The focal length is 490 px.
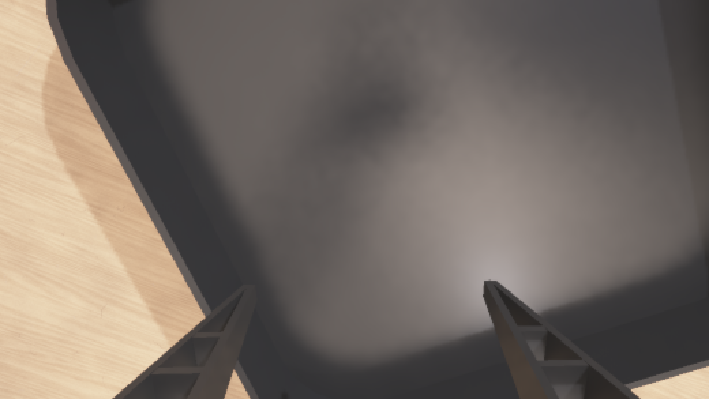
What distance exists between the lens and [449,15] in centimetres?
21.7

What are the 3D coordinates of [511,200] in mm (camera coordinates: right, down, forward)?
(80, 1, 243)

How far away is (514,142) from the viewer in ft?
0.77

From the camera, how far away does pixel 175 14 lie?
0.22 m

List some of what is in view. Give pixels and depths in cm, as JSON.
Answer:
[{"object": "tray", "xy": [458, 162], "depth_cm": 23.8}]

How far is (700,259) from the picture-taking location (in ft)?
0.82

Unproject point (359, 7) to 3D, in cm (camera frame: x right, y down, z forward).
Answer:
(0.2, -8.6, 21.8)

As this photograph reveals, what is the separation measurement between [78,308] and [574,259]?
0.27m

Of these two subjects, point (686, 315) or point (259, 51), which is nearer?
point (259, 51)

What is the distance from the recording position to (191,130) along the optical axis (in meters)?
0.24

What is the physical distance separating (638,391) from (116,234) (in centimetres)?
30.6

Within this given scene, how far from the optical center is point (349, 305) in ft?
0.87

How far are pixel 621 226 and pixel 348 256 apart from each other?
0.14 m

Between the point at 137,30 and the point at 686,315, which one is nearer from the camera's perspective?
the point at 137,30

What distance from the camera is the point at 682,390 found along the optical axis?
0.910 ft

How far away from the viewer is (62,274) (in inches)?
10.51

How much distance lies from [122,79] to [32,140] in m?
0.07
